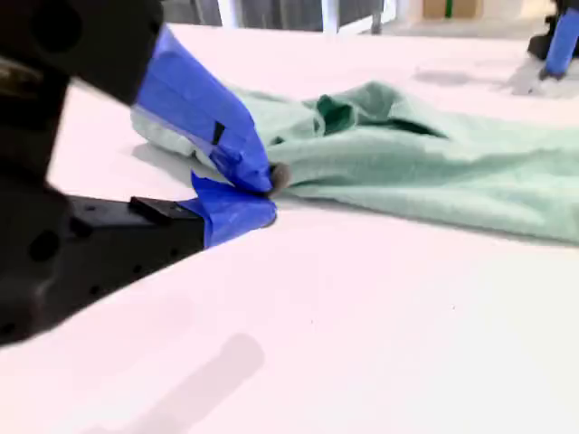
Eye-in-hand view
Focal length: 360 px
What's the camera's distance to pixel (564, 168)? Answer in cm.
That's 14.4 cm.
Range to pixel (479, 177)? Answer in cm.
About 14.8 cm from the camera.
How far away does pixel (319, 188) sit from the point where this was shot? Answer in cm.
It's 15.7 cm away.
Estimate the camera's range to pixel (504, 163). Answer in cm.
Somewhere near 14.7 cm.
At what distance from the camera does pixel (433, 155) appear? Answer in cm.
14.5 cm from the camera.
